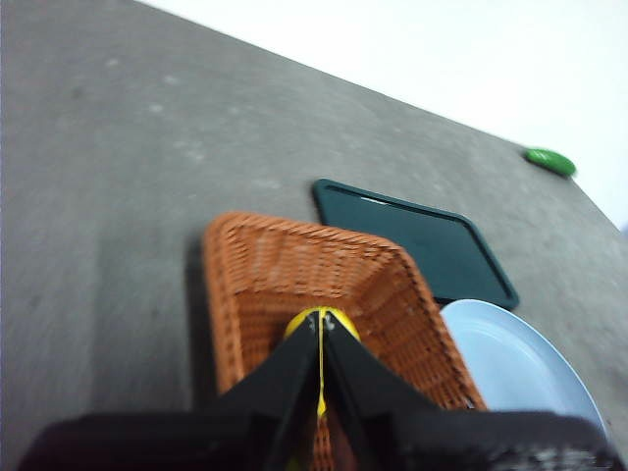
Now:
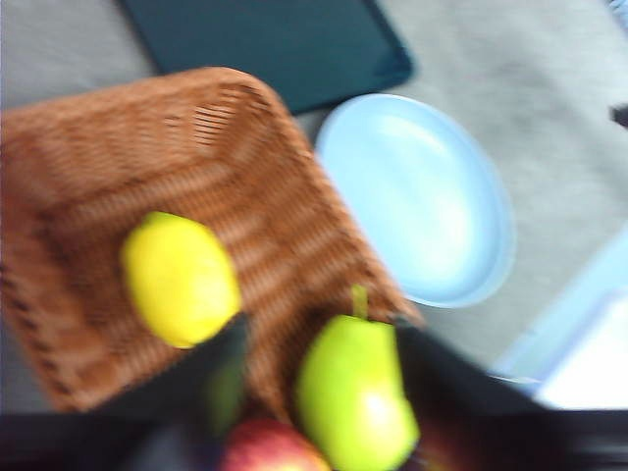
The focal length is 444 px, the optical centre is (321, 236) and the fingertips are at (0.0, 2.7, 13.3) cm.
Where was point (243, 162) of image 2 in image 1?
[375, 308]
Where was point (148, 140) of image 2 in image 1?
[319, 269]
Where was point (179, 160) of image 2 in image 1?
[330, 293]
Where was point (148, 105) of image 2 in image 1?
[332, 244]
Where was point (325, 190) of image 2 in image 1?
[445, 336]
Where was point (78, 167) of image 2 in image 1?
[271, 268]
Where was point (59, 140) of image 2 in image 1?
[271, 243]
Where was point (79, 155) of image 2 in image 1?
[276, 260]
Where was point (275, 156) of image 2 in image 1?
[405, 305]
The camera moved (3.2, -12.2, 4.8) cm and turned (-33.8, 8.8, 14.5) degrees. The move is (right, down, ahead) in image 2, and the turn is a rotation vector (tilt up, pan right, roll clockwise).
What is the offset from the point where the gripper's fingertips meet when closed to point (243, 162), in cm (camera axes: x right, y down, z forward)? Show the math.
In image 1: (375, 308)
Lens distortion: small
Without the rotation = (375, 308) rotated by (33.8, -8.8, -14.5) degrees = (289, 27)
Disparity in y = 27 - 162 = -135 px
Pixels from centre = 27 - 236 = -209 px
Depth = (focal length * move down - pixels from centre * move ahead) / disparity = (444 * (-12.2) - (-209) * 4.8) / (-135) = (-5416.8 - (-1003.2)) / (-135) = -4413.6 / (-135) = 32.7 cm
Right of the camera = (x - centre x) * depth / focal length = (243 - 321) * 32.7 / 444 = -5.7 cm
Down from the camera = (y - centre y) * depth / focal length = (162 - 236) * 32.7 / 444 = -5.5 cm
Offset = (right, down, depth) - fingertips = (-5.7, -5.5, 32.7) - (0.0, 2.7, 13.3) = (-5.7, -8.2, 19.4) cm
If I closed now, would that point be between the fingertips? no
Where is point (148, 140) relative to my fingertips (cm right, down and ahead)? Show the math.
In image 1: (319, 269)
Lens distortion: small
Without the rotation = (319, 269) rotated by (33.8, -8.8, -14.5) degrees = (216, -5)
Disparity in y = -5 - 140 = -145 px
Pixels from centre = -5 - 236 = -241 px
Depth = (focal length * move down - pixels from centre * move ahead) / disparity = (444 * (-12.2) - (-241) * 4.8) / (-145) = (-5416.8 - (-1156.8)) / (-145) = -4260 / (-145) = 29.4 cm
Right of the camera = (x - centre x) * depth / focal length = (148 - 321) * 29.4 / 444 = -11.5 cm
Down from the camera = (y - centre y) * depth / focal length = (140 - 236) * 29.4 / 444 = -6.4 cm
Offset = (right, down, depth) - fingertips = (-11.5, -6.4, 29.4) - (0.0, 2.7, 13.3) = (-11.5, -9.1, 16.1) cm
If I closed now, would that point be between the fingertips? no
